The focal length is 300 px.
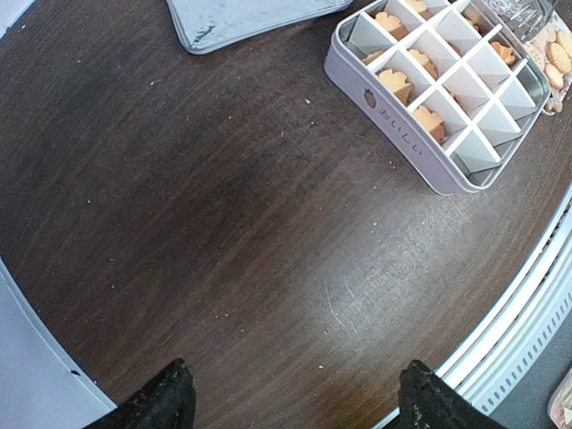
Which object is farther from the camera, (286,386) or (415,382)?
(286,386)

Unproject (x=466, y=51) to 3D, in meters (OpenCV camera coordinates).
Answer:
(0.177, -0.177, 0.240)

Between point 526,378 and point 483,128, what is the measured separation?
1.051 feet

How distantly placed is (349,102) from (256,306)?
0.20m

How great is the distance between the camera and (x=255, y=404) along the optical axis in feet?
0.85

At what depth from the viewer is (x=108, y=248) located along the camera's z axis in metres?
0.25

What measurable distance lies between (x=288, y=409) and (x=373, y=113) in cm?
29.3

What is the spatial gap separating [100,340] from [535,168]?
1.708ft

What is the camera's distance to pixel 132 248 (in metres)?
0.25

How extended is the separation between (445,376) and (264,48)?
0.39m

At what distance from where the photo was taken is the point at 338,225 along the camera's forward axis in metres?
0.26

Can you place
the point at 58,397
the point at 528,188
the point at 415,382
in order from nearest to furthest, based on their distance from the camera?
the point at 415,382, the point at 58,397, the point at 528,188

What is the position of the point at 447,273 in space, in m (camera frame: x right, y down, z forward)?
(0.152, 0.050, 0.269)

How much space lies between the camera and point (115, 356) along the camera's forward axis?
0.820 feet

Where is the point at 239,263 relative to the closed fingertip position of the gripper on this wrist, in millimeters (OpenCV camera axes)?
(-49, -19, 164)

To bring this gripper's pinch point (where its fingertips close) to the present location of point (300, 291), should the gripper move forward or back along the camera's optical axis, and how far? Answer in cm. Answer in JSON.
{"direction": "forward", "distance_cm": 16.7}

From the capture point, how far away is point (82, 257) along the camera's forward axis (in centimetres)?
24.7

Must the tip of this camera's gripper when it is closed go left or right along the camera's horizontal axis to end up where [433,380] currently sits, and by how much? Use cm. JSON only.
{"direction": "right", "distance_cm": 4.0}

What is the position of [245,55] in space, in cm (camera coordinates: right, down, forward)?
(-4.6, -16.0, 25.5)

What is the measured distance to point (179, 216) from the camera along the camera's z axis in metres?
0.25

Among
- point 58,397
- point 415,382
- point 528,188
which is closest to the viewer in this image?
point 415,382

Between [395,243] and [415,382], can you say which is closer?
[415,382]

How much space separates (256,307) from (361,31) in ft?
0.87

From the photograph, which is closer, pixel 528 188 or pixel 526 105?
pixel 526 105

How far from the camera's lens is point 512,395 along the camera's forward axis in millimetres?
275

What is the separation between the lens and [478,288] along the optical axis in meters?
0.27

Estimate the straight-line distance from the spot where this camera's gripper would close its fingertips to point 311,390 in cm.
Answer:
20.2
